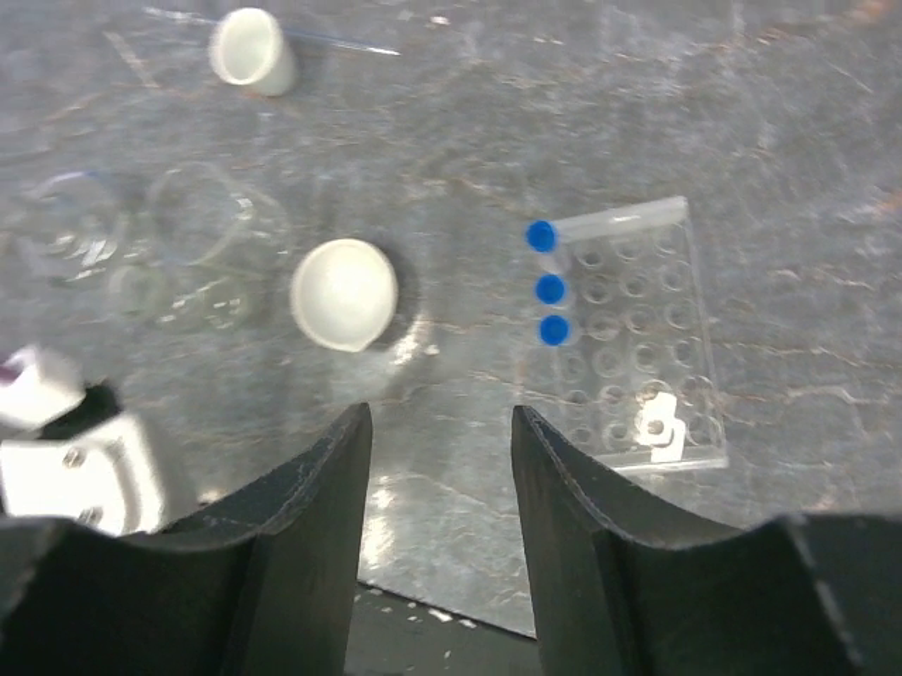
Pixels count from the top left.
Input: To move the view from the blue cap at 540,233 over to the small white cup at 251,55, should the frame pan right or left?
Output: left
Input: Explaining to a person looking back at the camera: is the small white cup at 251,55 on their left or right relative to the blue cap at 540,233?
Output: right
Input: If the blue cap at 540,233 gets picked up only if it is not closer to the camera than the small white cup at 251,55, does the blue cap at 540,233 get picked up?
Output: no
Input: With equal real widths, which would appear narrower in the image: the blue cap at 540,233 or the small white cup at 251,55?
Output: the small white cup
